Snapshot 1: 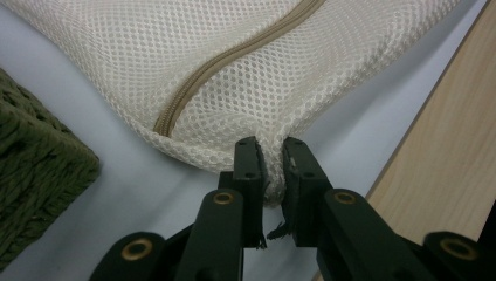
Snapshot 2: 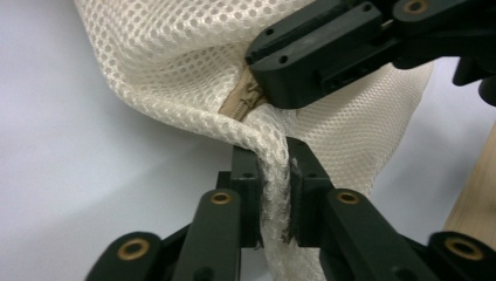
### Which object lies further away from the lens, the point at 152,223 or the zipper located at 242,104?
point at 152,223

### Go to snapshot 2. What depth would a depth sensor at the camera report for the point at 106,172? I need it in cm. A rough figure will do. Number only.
12

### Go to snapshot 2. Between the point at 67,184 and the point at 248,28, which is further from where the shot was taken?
point at 67,184

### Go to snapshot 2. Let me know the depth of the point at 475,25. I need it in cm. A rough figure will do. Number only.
6

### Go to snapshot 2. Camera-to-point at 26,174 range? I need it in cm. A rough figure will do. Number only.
10

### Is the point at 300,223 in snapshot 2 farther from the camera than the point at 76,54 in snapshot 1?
No.

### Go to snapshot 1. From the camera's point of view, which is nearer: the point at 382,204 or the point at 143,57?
point at 382,204

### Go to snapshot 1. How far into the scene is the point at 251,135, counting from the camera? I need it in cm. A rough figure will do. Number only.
12

